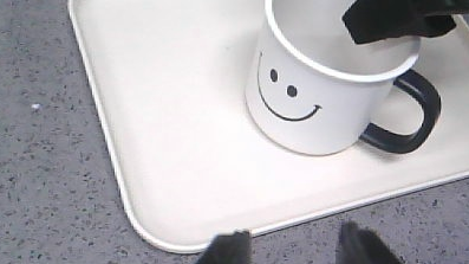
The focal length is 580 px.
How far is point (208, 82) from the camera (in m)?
0.40
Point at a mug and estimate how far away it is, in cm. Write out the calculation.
Pixel: (316, 89)
Edge pixels: (254, 58), (417, 58)
Apparent span = 417 - 254 = 163 px
Physical span ~ 9.4 cm
Depth = focal length * physical span / apparent span = 580 * 9.4 / 163 = 33.4 cm
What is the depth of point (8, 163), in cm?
32.9
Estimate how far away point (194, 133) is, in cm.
36.8
